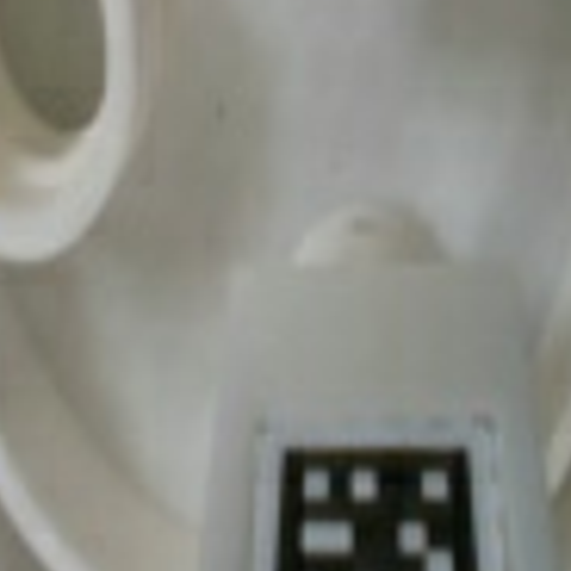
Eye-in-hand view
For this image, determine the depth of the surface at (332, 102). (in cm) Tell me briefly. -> In this image, the depth of the surface at (332, 102) is roughly 14.9 cm.
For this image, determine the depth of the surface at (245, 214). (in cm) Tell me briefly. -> In this image, the depth of the surface at (245, 214) is roughly 15.3 cm.
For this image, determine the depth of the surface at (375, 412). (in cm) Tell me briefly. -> In this image, the depth of the surface at (375, 412) is roughly 9.3 cm.
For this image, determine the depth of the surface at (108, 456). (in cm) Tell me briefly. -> In this image, the depth of the surface at (108, 456) is roughly 15.6 cm.
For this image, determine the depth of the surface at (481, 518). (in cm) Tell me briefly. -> In this image, the depth of the surface at (481, 518) is roughly 8.5 cm.
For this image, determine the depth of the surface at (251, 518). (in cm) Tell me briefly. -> In this image, the depth of the surface at (251, 518) is roughly 8.7 cm.
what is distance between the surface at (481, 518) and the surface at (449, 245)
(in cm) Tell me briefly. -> Straight-line distance, the surface at (481, 518) to the surface at (449, 245): 6.7 cm.
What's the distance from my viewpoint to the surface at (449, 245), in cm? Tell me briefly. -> The z-distance from the camera to the surface at (449, 245) is 15.0 cm.
